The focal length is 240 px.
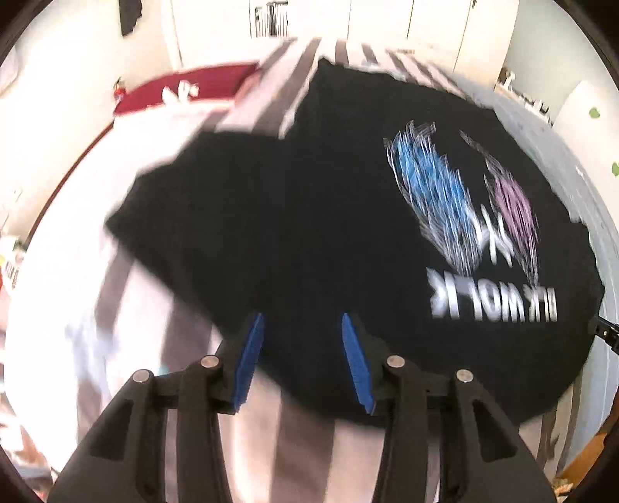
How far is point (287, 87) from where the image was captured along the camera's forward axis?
1.196ft

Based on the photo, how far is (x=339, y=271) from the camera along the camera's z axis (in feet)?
0.60

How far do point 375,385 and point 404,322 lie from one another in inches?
4.28

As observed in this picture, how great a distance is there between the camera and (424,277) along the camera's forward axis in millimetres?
176

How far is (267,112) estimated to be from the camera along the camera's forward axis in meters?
0.31

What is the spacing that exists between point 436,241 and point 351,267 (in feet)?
0.29

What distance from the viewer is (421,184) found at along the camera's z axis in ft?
0.75

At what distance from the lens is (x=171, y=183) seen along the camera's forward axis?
0.768ft

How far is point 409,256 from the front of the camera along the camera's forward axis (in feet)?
0.61

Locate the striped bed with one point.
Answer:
(302, 445)

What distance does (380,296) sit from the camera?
17.0 cm

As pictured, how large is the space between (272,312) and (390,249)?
10.9cm

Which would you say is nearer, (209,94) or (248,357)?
(248,357)

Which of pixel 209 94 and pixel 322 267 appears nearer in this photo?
pixel 322 267

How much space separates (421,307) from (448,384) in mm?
114

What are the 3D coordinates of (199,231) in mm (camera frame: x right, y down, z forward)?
(-95, -19, 203)

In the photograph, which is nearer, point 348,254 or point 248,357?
point 248,357

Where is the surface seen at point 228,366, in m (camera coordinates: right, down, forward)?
(-0.025, 0.037, 0.069)
